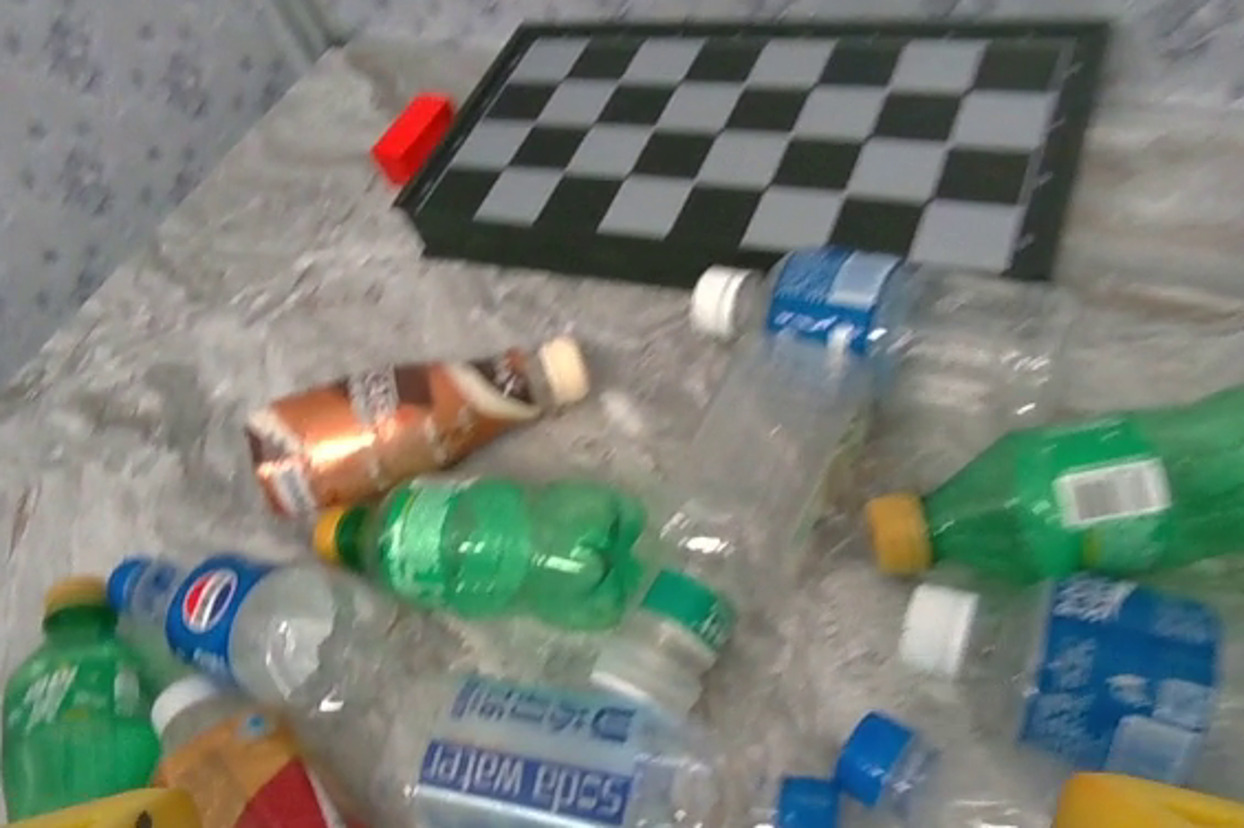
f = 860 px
Q1. A puck slides from the white bottle cap at x=941, y=613 horizontally toward the left border of the image. Will it go over the image's central vertical line?
A1. yes

Q2. If the camera were centred on the white bottle cap at x=941, y=613 and should pan to centre the green bottle at x=75, y=718, which pan direction would be an error, right or left?
A2. right

